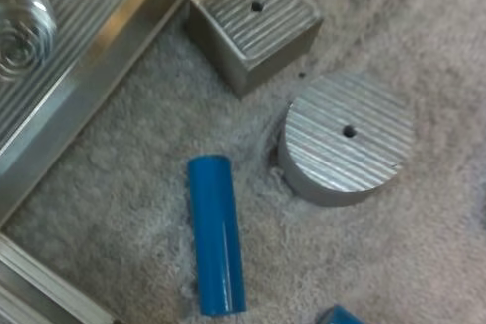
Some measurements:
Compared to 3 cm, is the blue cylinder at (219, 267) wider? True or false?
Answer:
false
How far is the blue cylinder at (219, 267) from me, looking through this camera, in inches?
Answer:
9.4 in
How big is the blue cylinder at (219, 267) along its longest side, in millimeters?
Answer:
65 mm
